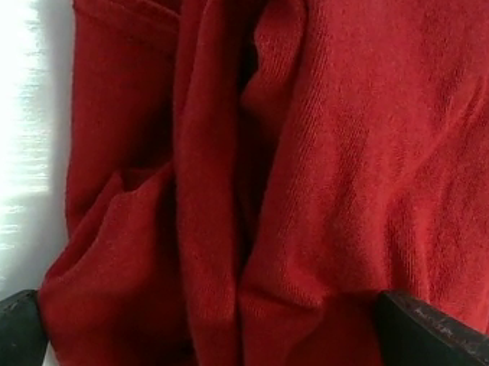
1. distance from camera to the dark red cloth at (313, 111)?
4.3 in
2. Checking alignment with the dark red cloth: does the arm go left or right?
right
